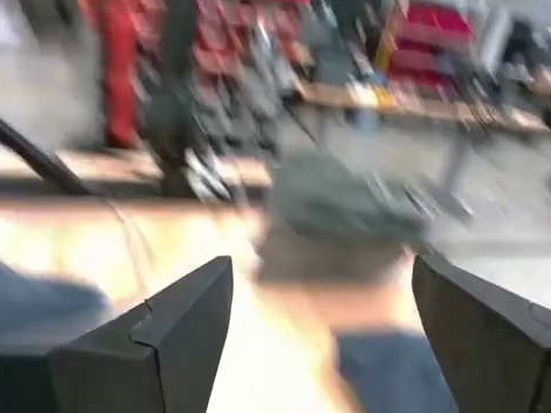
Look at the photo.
In the camera view, which horizontal direction from the grey hat located at 333,203 is the gripper in? Left
Quick one: down or up in the image to get the gripper clear of the smoother blue cloth located at 390,368? Up
As the frame is displayed, does the smoother blue cloth located at 390,368 sit down or up from the grey hat located at 333,203? Down
to avoid bumping into the smoother blue cloth located at 390,368, should the gripper go left or right? Left
